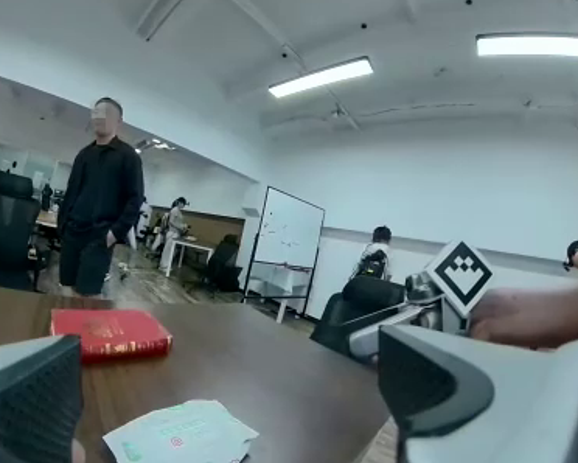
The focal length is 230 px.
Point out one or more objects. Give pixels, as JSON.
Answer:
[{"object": "wipes pack", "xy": [176, 443]}]

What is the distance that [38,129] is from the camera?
291.6cm

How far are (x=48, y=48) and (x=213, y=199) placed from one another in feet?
13.747

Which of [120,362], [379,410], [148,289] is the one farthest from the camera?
[148,289]

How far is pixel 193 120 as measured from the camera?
3202 millimetres

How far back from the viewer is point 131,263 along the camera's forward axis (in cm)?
415.5

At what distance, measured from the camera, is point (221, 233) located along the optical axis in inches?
197.24

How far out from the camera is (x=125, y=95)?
7.558 ft

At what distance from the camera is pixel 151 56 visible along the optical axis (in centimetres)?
246.9

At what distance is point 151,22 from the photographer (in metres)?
2.085

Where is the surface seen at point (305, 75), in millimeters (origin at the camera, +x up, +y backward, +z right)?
(1719, -2341, 246)

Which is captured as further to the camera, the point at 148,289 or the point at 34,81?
the point at 148,289

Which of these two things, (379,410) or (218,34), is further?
(218,34)

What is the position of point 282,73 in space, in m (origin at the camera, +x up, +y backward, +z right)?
(2.371, -3.148, -0.013)

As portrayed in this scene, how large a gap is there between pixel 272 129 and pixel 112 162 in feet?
12.382

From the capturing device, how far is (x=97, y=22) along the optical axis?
1726mm

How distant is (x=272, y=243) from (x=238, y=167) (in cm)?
179.6

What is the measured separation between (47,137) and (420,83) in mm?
6939
